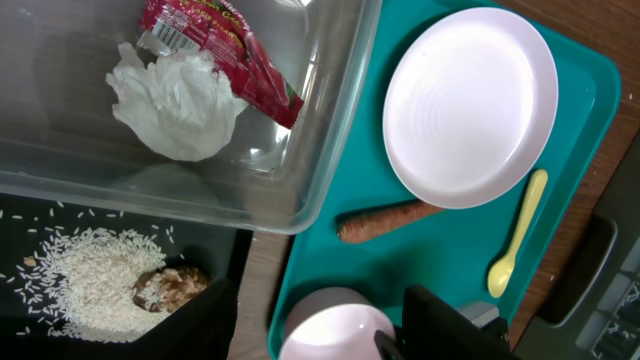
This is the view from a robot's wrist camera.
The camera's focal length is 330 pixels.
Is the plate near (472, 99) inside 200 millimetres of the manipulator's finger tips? no
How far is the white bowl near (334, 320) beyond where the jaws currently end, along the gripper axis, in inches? 7.2 inches
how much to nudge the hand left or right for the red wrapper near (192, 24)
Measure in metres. left: 0.095 metres
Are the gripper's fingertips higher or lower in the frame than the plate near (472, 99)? lower
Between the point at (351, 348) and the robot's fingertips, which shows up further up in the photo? the robot's fingertips
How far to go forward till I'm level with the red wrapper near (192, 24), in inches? 7.7 inches
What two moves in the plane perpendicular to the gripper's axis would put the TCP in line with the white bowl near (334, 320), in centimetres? right: 1.5 centimetres, down: 22.2 centimetres
